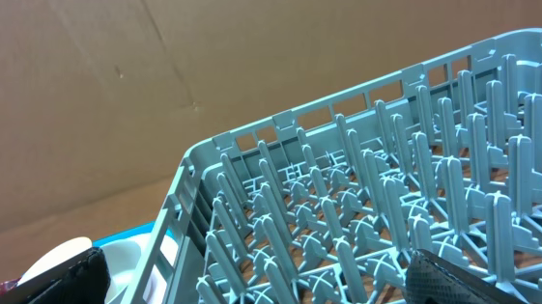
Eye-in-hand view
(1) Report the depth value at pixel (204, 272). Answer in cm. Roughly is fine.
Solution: Depth: 35 centimetres.
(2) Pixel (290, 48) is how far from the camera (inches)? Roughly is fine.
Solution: It's about 22 inches away.
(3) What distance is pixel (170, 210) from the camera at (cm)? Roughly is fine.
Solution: The depth is 33 centimetres.
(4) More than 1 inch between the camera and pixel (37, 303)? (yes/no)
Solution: Yes.
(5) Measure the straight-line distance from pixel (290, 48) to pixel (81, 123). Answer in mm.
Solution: The distance is about 430 millimetres.
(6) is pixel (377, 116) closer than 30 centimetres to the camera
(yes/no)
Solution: No.
